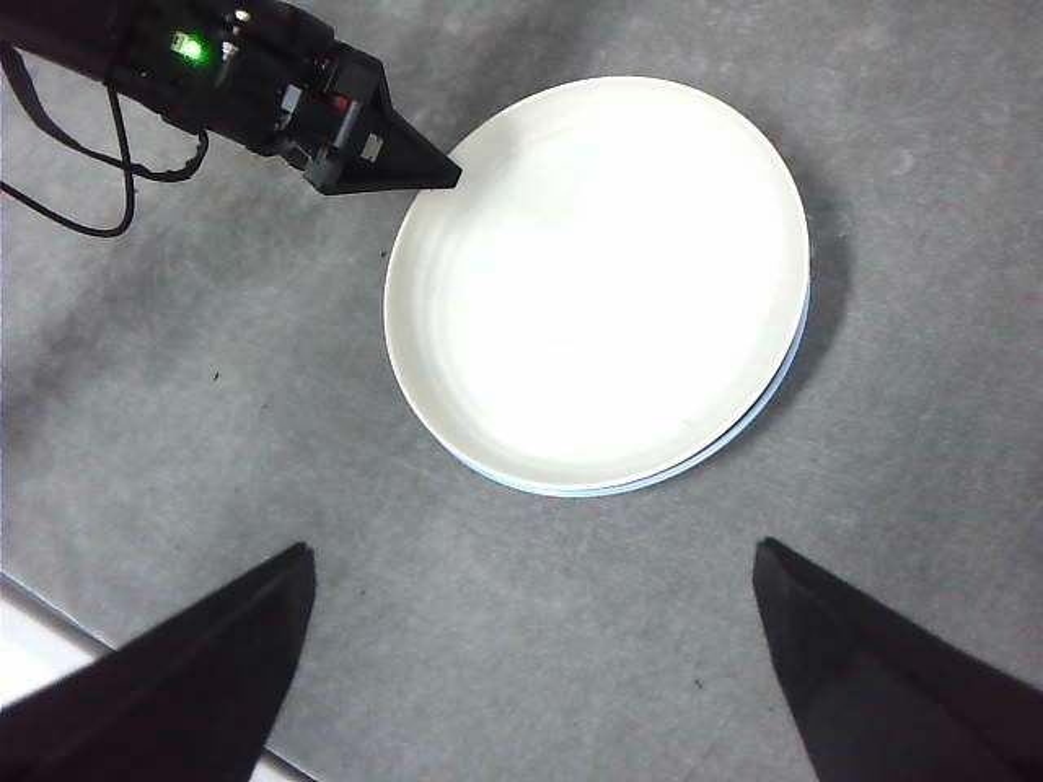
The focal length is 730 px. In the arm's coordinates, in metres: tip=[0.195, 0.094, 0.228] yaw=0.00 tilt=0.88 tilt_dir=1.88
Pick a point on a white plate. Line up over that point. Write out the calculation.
White plate: pixel (595, 277)
Spot straight below the gripper: (710, 673)
Offset right in the image ~ -0.036 m
Offset up in the image ~ 0.188 m
Image right, in the arm's axes = (cos(yaw), sin(yaw)) = (cos(0.00), sin(0.00)) = (1.000, 0.000)
Image up, in the arm's axes = (-sin(yaw), cos(yaw)) = (0.000, 1.000)
Move = offset right * image right + offset up * image up = -0.036 * (1.000, 0.000) + 0.188 * (0.000, 1.000) = (-0.036, 0.188) m
Target = tip + move = (0.195, 0.094) + (-0.036, 0.188) = (0.159, 0.282) m
Length of the move = sqrt((-0.036)**2 + 0.188**2) = 0.191 m
Already lined up (within 0.02 m)? 0.191 >= 0.02, so no
